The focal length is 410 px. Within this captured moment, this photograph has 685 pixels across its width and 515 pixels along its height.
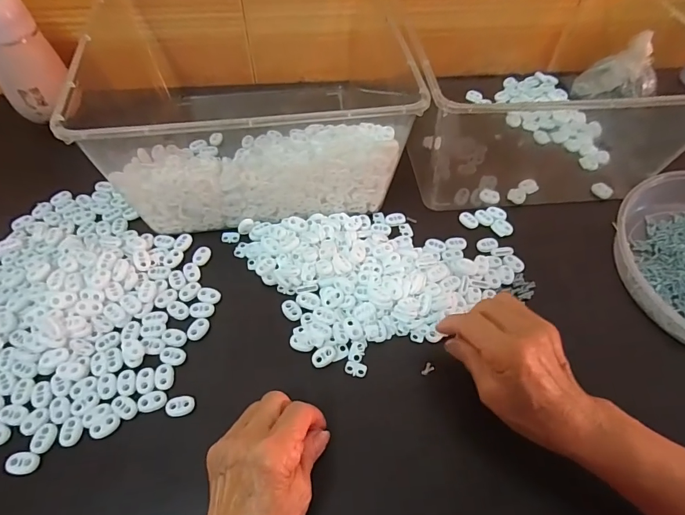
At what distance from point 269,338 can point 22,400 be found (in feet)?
0.672

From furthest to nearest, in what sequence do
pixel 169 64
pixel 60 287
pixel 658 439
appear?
pixel 169 64 → pixel 60 287 → pixel 658 439

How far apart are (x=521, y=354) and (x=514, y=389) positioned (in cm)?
2.6

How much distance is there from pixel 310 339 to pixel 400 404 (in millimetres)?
98

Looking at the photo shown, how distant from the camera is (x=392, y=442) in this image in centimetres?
34.2

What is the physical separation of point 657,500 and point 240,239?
1.323 ft

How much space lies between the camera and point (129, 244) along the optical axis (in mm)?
417

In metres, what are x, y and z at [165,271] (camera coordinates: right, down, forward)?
(-0.177, 0.016, 0.403)

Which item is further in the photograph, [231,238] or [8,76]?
[8,76]

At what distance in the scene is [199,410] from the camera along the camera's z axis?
0.326 meters

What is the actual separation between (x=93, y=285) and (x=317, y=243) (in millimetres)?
215

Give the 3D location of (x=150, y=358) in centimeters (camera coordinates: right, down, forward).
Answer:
(-16.9, 9.0, 34.9)

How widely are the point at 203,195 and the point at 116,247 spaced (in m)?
0.107

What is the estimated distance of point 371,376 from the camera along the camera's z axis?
0.354 meters

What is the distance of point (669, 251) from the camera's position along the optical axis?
1.413 feet

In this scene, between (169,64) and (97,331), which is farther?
(169,64)

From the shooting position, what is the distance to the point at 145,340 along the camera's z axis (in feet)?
1.167

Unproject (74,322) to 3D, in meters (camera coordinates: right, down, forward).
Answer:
(-0.238, 0.059, 0.353)

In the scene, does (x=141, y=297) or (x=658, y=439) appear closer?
(x=658, y=439)

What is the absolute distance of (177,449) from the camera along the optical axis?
12.14 inches

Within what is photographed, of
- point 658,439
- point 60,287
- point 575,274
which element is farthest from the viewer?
point 575,274

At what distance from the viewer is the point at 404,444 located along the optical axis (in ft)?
1.123

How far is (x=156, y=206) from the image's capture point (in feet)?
1.325
